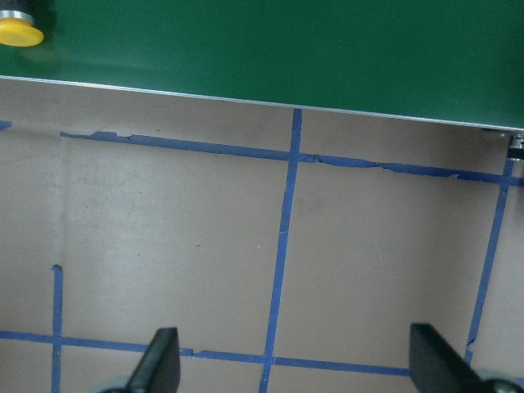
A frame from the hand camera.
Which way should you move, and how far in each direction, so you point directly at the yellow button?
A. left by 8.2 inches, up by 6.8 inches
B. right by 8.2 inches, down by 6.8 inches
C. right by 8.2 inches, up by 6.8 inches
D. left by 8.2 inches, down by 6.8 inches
A
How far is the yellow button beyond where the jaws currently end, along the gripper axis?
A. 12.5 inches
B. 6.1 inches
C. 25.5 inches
B
